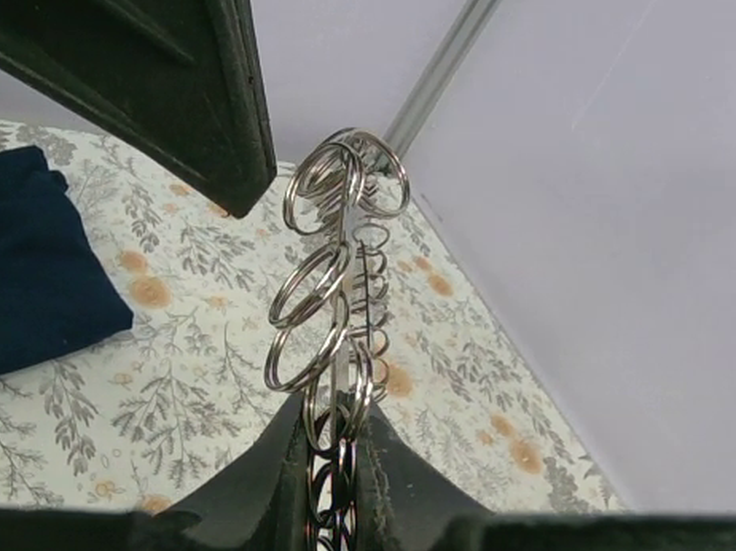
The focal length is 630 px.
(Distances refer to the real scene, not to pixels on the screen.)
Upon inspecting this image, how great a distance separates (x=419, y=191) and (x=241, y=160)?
87.2cm

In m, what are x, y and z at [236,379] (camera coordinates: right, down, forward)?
(-0.119, 0.094, 0.553)

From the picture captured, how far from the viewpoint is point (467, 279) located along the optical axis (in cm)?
89.5

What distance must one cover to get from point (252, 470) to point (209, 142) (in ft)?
0.272

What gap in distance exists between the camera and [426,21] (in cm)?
89.5

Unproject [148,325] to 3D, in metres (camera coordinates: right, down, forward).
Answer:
(-0.196, 0.045, 0.547)

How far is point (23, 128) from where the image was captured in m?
0.652

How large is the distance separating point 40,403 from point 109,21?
15.37 inches

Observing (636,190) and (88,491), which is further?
(636,190)

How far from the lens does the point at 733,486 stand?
25.45 inches

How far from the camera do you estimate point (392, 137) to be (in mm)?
1019

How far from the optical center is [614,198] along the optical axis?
0.760 meters

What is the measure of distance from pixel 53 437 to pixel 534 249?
62.5 centimetres

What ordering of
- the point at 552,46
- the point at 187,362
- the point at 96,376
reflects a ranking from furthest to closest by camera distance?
the point at 552,46
the point at 187,362
the point at 96,376

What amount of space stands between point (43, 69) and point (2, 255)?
406mm

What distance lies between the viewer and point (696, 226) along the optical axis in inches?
27.04

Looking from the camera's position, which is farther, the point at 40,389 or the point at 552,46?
the point at 552,46

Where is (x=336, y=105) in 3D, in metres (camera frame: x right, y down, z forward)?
(-0.046, -0.246, 0.931)

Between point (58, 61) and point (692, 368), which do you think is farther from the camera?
point (692, 368)

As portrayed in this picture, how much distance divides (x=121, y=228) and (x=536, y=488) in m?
0.506

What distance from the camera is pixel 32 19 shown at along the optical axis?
13.3cm

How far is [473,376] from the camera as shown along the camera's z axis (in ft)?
2.422

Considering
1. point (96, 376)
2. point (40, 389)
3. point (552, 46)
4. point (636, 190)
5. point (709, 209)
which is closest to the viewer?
point (40, 389)
